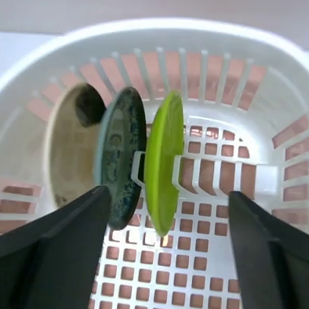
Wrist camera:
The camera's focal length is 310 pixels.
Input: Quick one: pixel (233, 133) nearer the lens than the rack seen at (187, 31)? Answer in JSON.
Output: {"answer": false}
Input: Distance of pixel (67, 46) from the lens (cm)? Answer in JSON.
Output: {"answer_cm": 28.6}
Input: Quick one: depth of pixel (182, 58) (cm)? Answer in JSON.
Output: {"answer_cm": 31.1}
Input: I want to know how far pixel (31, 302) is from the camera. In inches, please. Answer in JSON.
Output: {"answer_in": 3.1}
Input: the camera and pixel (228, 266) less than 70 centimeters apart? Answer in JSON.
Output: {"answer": true}
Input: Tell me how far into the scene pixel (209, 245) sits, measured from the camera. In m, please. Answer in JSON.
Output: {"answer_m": 0.374}
